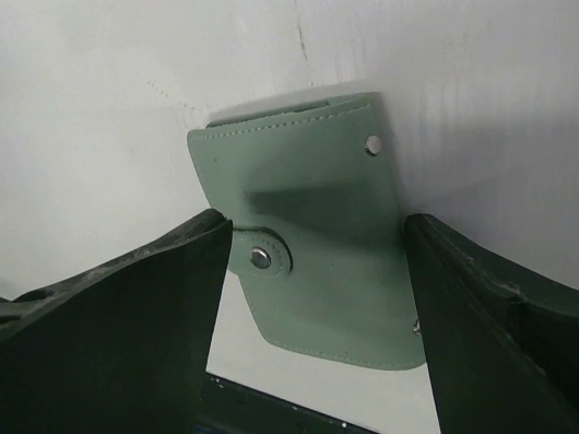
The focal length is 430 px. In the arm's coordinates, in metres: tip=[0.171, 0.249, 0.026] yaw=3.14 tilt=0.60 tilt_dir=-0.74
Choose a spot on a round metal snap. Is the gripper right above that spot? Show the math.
Round metal snap: pixel (260, 258)
Going straight down, the gripper lands at: (322, 223)
Offset right in the image ≈ -0.025 m
Offset up in the image ≈ -0.021 m
Image right, in the arm's axes = (cos(yaw), sin(yaw)) = (cos(3.14), sin(3.14)) = (-1.000, 0.002)
Image up, in the arm's axes = (-sin(yaw), cos(yaw)) = (-0.002, -1.000)
Move = offset right × image right + offset up × image up = -0.025 × (-1.000, 0.002) + (-0.021) × (-0.002, -1.000) = (0.025, 0.021) m
New position = tip + move = (0.171, 0.249) + (0.025, 0.021) = (0.196, 0.270) m
Distance to move = √(0.025² + 0.021²) = 0.033 m
Lined up (within 0.02 m)? 0.033 ≥ 0.02, so no
